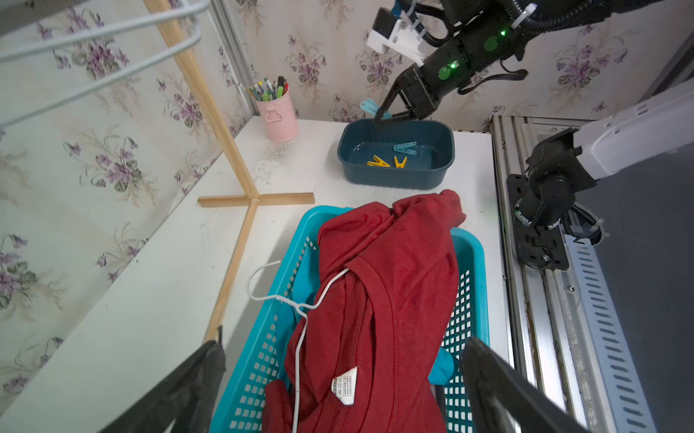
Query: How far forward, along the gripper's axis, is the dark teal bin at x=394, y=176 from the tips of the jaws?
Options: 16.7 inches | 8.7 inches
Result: 16.7 inches
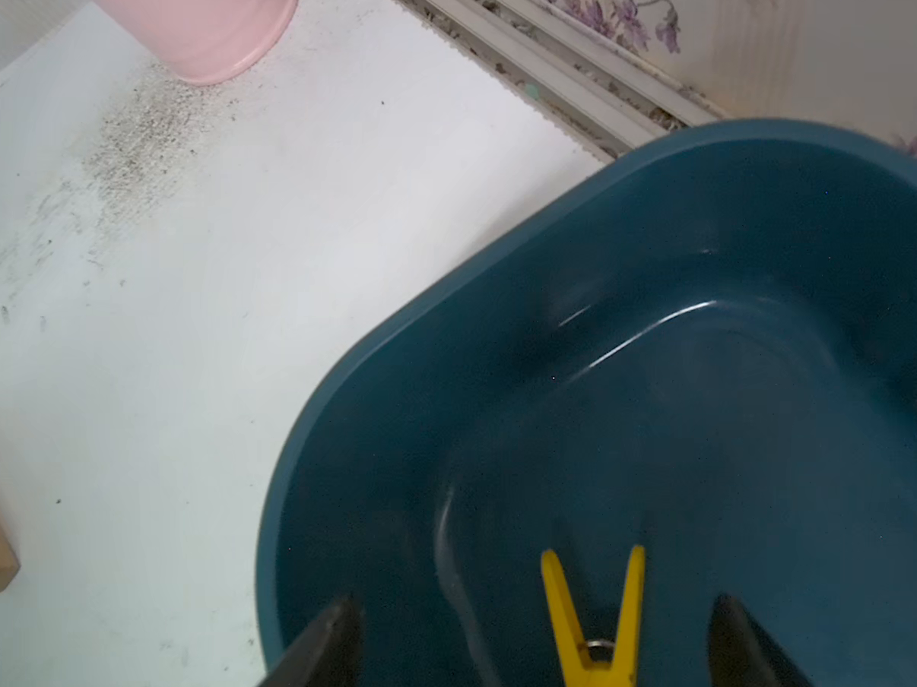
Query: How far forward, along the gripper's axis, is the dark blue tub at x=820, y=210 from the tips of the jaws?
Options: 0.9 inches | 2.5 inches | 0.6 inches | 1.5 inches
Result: 2.5 inches
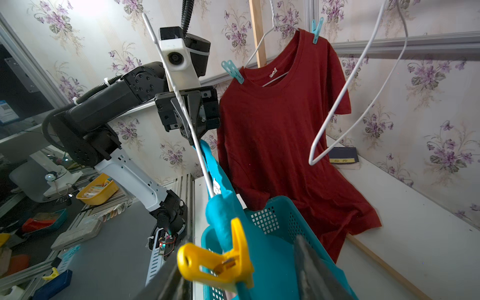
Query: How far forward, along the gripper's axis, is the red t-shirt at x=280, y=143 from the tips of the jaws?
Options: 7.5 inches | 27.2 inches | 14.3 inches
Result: 14.3 inches
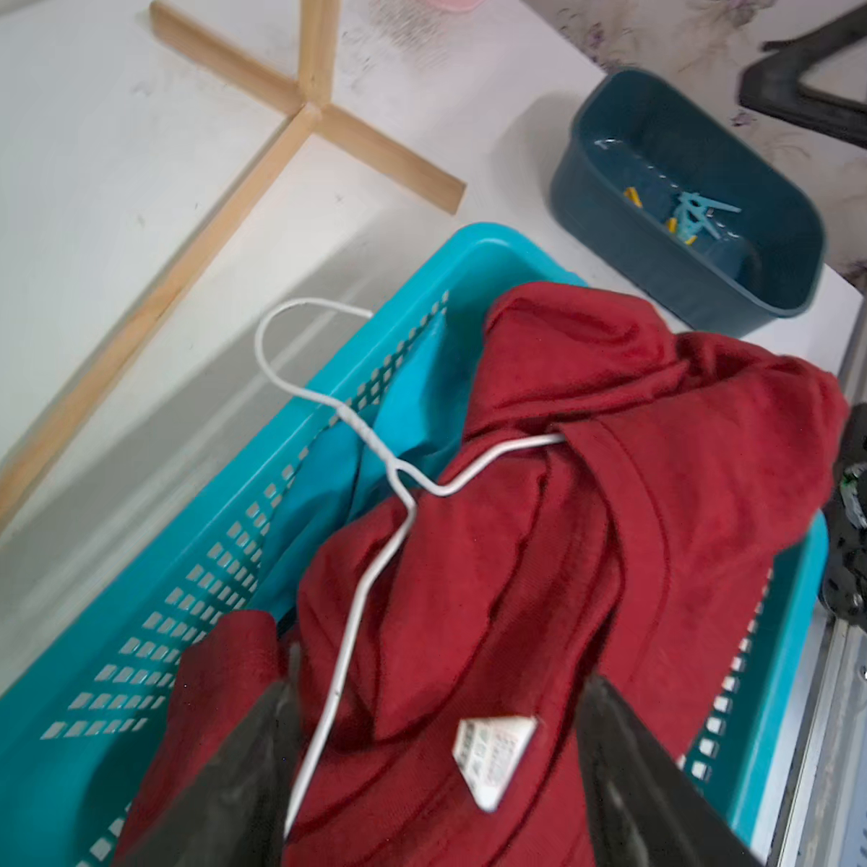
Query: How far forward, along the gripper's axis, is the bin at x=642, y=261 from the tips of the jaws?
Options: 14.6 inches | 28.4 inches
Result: 14.6 inches
